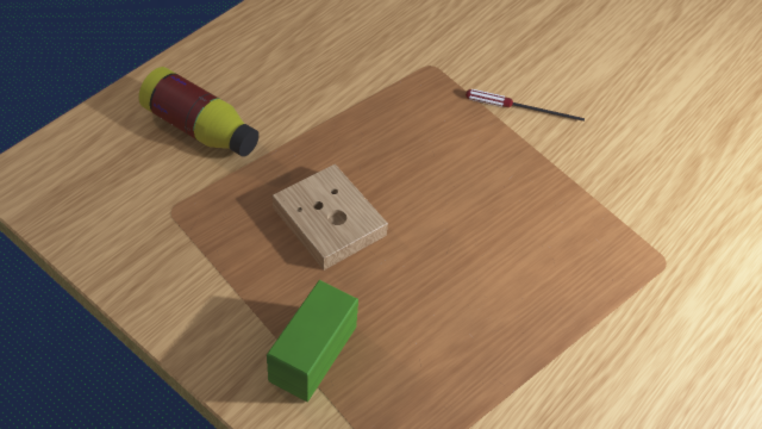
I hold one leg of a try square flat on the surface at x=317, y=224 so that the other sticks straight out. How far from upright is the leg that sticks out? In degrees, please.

0°

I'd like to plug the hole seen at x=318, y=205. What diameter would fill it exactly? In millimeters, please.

10 millimeters

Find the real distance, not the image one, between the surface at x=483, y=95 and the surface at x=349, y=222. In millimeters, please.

232 millimeters

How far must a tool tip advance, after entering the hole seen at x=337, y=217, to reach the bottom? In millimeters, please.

7 millimeters

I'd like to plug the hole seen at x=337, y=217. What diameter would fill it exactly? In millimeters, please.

18 millimeters

